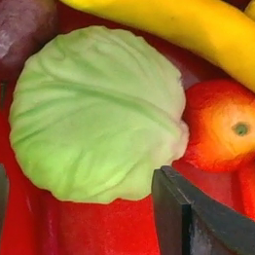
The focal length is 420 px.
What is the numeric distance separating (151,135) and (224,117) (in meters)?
0.04

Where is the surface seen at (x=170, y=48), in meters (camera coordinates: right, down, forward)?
(0.029, -0.055, 0.293)

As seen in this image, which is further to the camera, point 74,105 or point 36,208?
point 36,208

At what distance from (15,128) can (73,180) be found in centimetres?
4.2

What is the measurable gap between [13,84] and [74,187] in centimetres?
8.4

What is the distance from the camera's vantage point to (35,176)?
22.0 cm

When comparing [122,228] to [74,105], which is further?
[122,228]

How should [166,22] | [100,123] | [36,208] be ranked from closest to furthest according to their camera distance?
[100,123]
[166,22]
[36,208]

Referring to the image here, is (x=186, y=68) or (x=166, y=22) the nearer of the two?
(x=166, y=22)

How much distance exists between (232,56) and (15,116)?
0.430 feet

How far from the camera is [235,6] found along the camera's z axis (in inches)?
11.49

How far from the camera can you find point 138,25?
0.874 ft

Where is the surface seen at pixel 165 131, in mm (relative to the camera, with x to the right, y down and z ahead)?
(18, 2, 215)

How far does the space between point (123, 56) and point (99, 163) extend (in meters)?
0.06

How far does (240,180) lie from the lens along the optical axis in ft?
0.94

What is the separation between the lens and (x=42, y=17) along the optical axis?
24.1 centimetres

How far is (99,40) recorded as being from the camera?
21.5 cm

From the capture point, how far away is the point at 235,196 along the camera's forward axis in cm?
29.1

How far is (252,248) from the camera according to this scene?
0.07m

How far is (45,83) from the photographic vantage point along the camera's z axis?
211 mm

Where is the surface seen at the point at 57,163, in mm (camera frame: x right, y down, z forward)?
(-35, 18, 208)

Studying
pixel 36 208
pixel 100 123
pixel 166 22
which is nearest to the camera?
pixel 100 123

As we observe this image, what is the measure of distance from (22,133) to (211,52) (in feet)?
0.41
